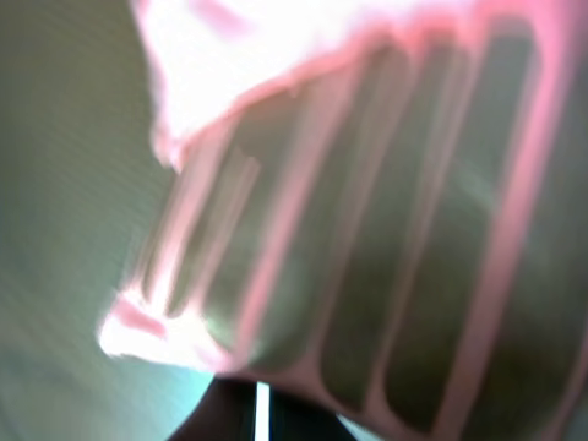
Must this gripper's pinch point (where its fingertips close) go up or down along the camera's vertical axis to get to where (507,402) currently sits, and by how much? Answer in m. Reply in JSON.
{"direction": "down", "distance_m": 0.018}

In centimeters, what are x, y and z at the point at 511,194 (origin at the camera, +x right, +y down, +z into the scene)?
(5.9, -0.7, 11.2)

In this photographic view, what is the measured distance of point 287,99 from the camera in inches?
4.93

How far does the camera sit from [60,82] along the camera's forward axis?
14.8 cm

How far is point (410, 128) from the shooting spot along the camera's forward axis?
0.118 meters

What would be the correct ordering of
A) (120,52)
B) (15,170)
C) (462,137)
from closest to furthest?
(462,137) < (120,52) < (15,170)

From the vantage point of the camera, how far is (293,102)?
125 mm

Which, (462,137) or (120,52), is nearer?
(462,137)

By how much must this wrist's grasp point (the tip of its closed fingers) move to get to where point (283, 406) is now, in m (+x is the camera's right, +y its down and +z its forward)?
(0.006, -0.006, -0.033)

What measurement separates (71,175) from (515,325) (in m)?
0.163

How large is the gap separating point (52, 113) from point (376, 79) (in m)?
0.126

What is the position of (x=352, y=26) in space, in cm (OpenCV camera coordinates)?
(1.7, -5.6, 11.6)

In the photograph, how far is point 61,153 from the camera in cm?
15.3

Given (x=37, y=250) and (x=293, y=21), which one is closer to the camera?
(x=293, y=21)

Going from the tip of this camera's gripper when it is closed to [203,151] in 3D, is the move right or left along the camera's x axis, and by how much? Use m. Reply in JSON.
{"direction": "left", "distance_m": 0.023}

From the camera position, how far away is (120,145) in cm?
14.4

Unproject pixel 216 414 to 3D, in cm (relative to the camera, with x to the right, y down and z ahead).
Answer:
(-1.2, 2.9, 5.8)

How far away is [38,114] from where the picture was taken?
15.4 centimetres

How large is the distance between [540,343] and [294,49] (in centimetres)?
11.0

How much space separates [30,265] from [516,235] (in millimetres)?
187

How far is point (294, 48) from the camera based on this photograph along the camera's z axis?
12.1 centimetres

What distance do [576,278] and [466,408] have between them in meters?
0.048

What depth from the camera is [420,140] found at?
0.386 feet

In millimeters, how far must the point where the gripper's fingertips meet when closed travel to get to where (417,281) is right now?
54

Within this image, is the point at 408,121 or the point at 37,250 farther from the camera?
the point at 37,250

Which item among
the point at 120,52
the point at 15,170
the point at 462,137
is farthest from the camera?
the point at 15,170

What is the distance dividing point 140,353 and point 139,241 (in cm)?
4.6
